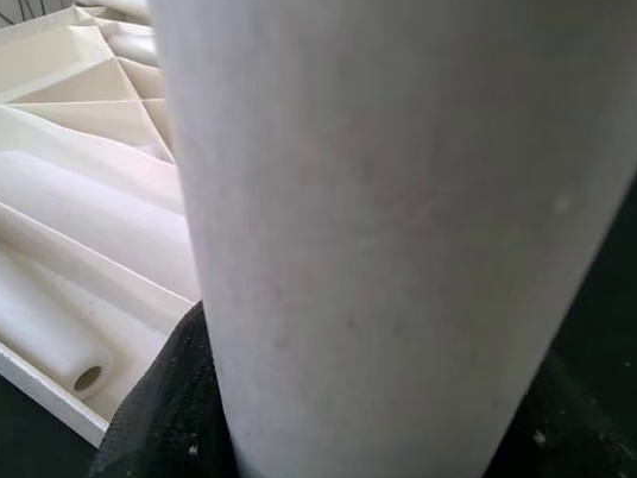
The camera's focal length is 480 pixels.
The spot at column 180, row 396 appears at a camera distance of 6.0 centimetres.
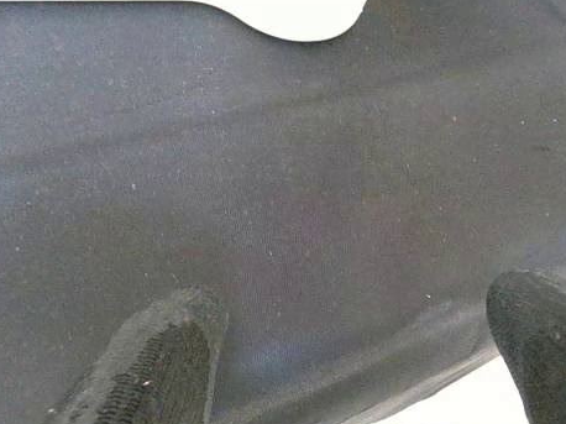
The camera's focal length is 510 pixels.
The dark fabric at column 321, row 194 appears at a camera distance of 18.2 centimetres.
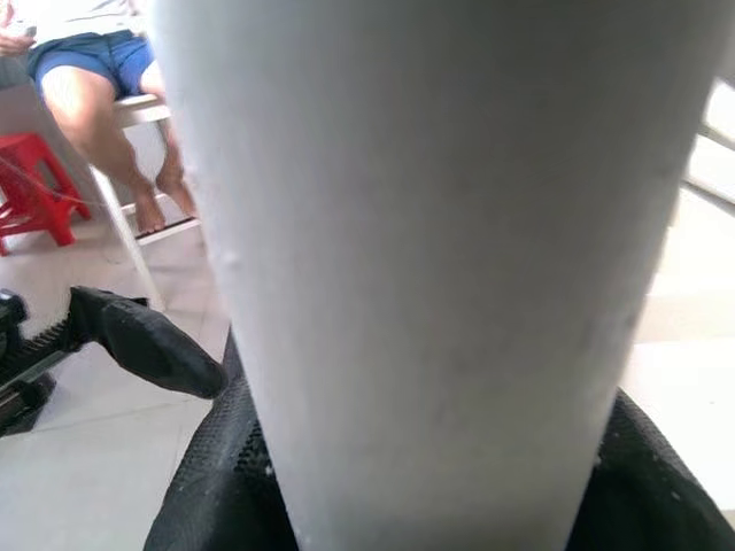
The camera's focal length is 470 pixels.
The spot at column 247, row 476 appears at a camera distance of 6.0 centimetres.
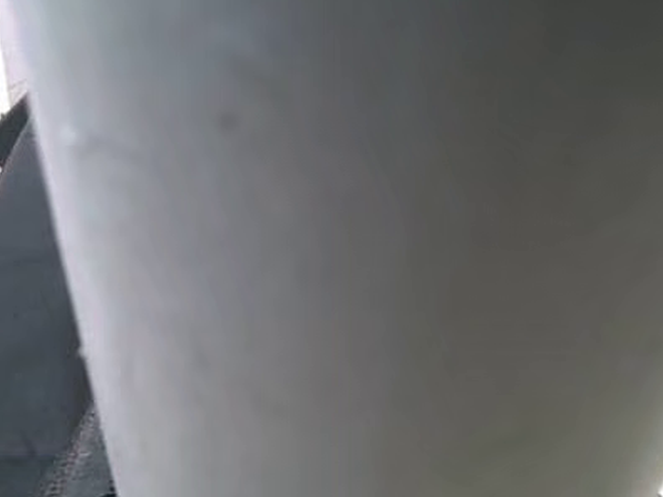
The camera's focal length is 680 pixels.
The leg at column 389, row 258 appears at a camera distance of 4.3 centimetres.
